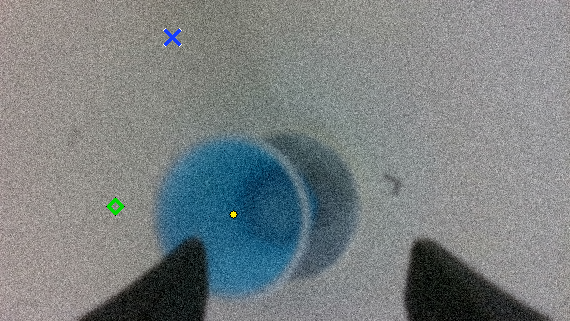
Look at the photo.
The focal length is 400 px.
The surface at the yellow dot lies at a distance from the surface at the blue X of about 13.4 cm.
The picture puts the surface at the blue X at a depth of 28.5 cm.
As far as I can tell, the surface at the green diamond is 28.4 cm from the camera.
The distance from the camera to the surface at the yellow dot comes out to 24.9 cm.
